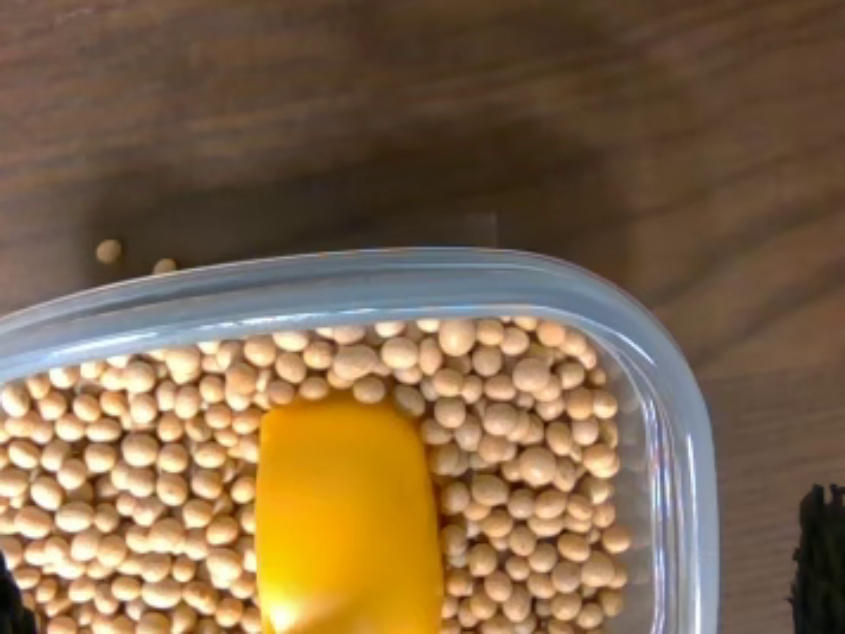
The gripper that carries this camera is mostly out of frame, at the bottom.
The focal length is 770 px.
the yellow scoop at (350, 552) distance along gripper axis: 5 centimeters
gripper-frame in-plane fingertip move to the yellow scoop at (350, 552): 1 centimeter left; 3 centimeters down
